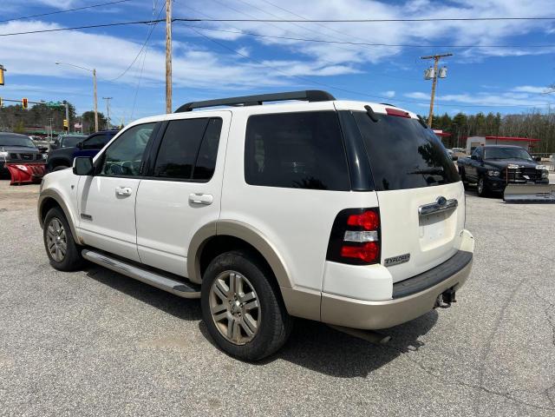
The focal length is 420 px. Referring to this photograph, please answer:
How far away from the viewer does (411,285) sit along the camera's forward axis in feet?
8.97

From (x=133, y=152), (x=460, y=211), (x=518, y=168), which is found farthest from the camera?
(x=518, y=168)

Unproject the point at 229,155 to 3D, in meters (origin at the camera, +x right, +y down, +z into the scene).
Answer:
(-0.36, -0.40, 3.19)

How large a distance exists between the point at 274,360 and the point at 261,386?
35 cm

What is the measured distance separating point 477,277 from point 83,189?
188 inches

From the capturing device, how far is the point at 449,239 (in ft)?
10.8

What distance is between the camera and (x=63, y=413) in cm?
251

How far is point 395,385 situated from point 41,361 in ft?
8.37

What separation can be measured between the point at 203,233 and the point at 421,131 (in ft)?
6.17

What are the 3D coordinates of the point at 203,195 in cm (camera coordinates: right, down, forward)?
(-58, -10, 328)

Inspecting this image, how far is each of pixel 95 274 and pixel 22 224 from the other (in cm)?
414

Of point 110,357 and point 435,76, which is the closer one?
point 110,357

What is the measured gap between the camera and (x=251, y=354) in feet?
9.97

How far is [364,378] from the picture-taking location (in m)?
2.97

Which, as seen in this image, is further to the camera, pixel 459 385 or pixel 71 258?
pixel 71 258

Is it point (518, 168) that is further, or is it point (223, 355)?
point (518, 168)

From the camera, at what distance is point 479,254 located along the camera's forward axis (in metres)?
6.34

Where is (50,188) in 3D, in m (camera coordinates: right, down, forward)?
(-2.75, -0.25, 5.11)

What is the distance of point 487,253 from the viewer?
646 centimetres

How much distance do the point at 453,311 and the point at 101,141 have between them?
11.6 m

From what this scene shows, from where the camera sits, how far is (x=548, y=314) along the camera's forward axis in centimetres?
415

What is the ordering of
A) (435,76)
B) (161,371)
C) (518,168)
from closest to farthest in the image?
(161,371)
(518,168)
(435,76)

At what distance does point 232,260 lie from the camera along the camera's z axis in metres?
3.09
